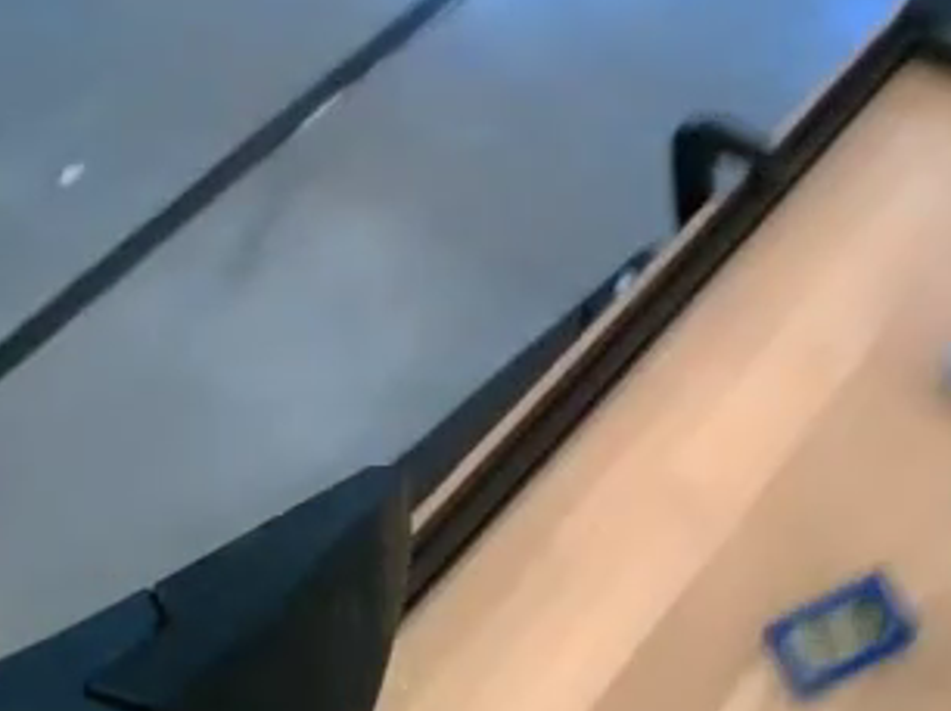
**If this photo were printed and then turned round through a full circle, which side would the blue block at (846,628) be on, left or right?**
right

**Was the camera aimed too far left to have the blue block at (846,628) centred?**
yes

